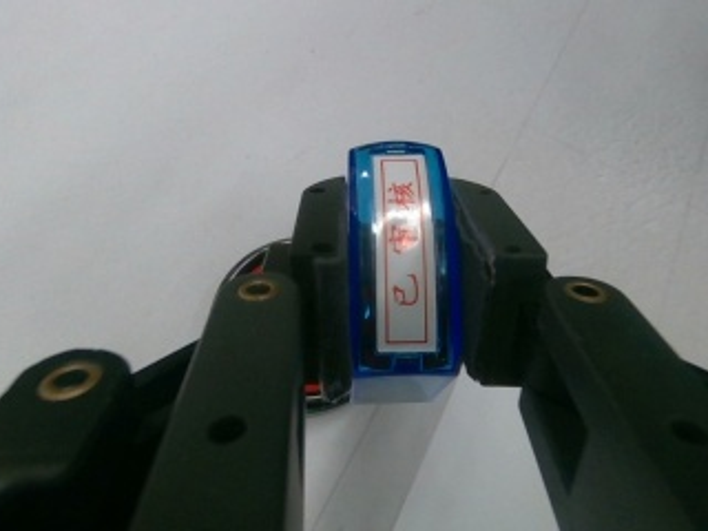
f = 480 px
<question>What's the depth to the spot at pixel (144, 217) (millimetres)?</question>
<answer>207 millimetres</answer>
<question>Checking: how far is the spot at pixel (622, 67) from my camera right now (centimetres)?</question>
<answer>28.0 centimetres</answer>
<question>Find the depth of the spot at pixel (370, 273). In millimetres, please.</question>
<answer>81 millimetres</answer>
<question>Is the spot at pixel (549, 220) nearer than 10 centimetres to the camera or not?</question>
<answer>no</answer>
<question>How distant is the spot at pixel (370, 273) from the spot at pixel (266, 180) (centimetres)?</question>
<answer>15.2 centimetres</answer>
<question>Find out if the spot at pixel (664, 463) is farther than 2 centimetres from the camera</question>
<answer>yes</answer>
